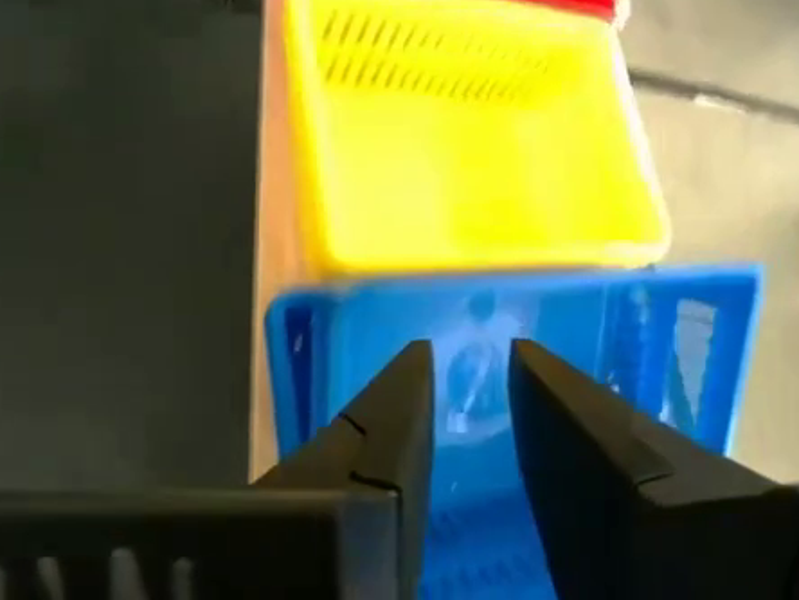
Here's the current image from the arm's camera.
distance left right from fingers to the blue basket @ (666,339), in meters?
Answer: right by 0.084 meters
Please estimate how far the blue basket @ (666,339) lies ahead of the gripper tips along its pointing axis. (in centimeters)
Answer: 11.5 centimeters
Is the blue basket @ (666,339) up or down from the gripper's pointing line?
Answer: down
